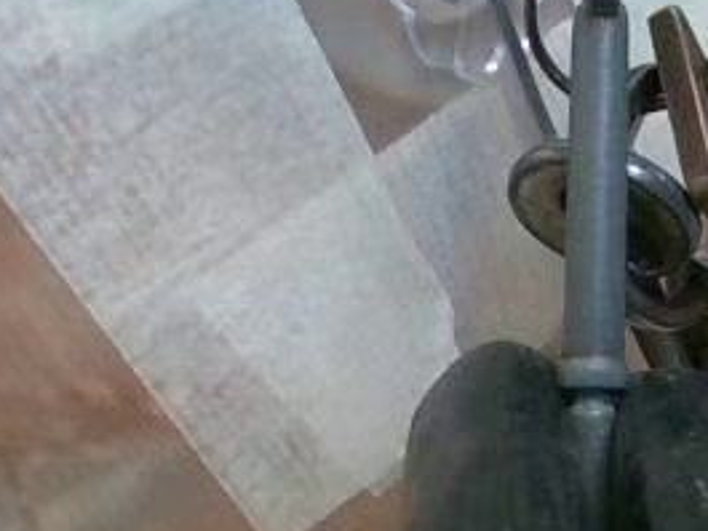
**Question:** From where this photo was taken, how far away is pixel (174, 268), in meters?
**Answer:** Its depth is about 0.114 m.

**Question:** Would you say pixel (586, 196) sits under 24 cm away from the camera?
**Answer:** Yes.

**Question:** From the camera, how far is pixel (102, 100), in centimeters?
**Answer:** Close to 10.9 cm.

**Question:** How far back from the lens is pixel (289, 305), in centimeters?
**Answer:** Its depth is about 12.0 cm.

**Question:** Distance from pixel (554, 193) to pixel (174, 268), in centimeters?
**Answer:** 4.2 cm

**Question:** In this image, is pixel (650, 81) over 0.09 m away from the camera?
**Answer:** Yes.

